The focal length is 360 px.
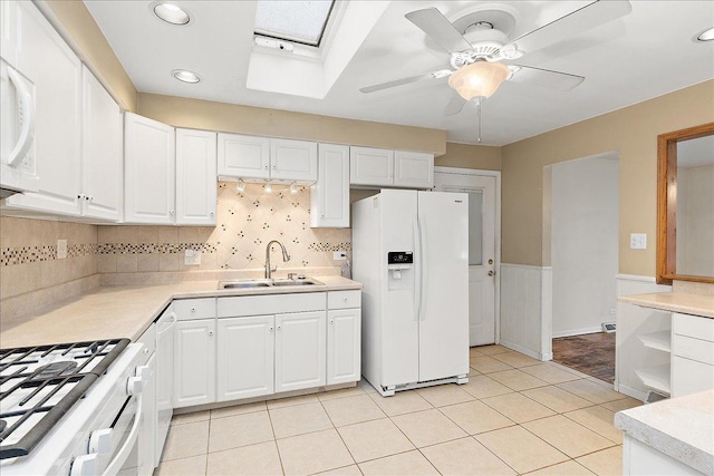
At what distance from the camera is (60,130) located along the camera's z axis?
4.97 ft

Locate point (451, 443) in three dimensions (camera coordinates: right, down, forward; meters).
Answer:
(0.60, 1.31, 2.31)

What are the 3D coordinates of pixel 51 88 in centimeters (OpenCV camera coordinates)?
(-123, -60, 145)

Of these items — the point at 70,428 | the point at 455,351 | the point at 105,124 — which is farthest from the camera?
the point at 455,351

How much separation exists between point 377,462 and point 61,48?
2.60 meters

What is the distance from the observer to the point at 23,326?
63.1 inches

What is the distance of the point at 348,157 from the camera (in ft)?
11.2

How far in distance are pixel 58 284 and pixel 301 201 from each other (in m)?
1.98

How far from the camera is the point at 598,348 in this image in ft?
14.1

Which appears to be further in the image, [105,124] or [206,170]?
[206,170]

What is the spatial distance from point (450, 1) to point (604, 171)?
445 cm

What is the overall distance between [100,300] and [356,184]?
221cm

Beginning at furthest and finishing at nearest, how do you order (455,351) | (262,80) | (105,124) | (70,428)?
(455,351)
(262,80)
(105,124)
(70,428)

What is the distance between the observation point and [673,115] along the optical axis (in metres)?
2.75

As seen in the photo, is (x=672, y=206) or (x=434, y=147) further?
(x=434, y=147)

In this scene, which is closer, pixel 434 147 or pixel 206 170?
pixel 206 170

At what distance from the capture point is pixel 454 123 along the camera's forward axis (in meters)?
3.52

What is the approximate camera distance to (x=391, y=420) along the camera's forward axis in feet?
8.48

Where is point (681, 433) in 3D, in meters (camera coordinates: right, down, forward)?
(0.66, 0.40, 0.73)

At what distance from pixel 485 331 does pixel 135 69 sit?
13.9ft

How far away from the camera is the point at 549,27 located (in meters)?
1.53

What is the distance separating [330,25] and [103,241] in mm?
2435

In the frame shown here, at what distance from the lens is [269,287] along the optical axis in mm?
3045
